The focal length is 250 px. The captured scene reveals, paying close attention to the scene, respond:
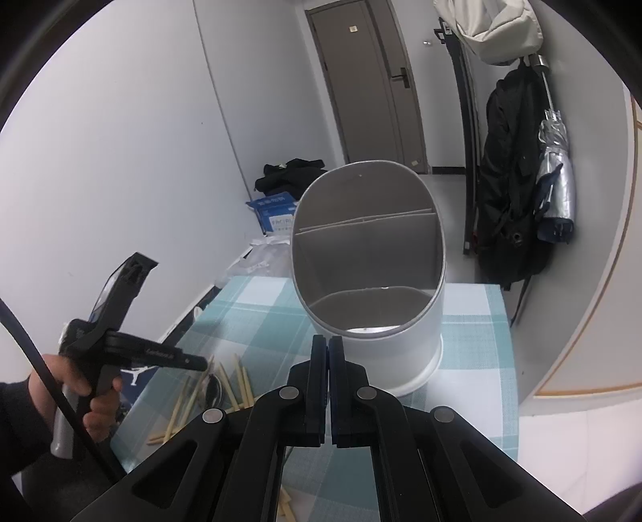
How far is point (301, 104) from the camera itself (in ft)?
5.657

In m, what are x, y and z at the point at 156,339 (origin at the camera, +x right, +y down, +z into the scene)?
(-0.734, 0.255, 0.854)

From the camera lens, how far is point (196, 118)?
2.965 feet

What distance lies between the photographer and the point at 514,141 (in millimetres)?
272

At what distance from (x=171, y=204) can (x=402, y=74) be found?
2.164m

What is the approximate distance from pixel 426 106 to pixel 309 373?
97.01 inches

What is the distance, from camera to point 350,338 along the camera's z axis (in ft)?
0.487

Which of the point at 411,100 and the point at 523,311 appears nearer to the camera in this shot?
the point at 523,311

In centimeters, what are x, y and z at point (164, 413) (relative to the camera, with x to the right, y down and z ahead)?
(-20.5, 16.7, 22.7)

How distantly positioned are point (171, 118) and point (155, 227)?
0.521m

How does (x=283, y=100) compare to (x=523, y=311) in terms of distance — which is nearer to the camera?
(x=523, y=311)

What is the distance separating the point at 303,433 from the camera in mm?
66

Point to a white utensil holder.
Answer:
(372, 281)

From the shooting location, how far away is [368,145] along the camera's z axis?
7.282ft

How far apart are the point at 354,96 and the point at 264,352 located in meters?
2.508

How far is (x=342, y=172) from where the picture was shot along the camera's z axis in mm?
188

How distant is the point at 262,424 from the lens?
0.202 feet

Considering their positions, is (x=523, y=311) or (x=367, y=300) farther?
(x=523, y=311)

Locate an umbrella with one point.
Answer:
[555,176]
